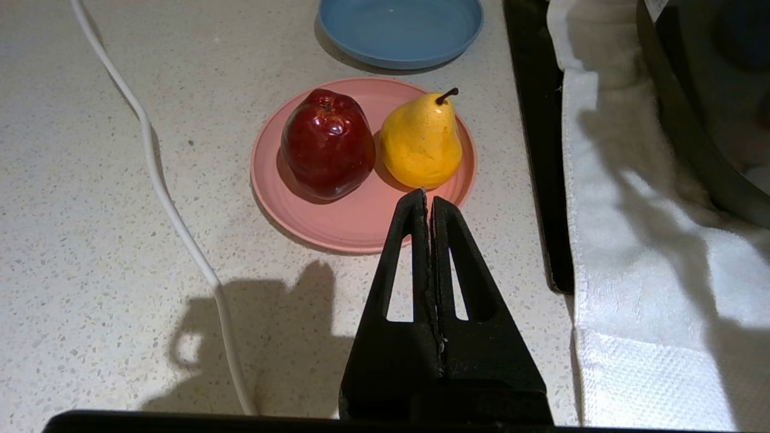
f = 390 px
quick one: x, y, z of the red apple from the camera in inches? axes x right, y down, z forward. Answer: (-1.6, -2.2, 10.8)
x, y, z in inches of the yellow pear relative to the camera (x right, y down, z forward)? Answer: (1.1, -2.3, 11.6)
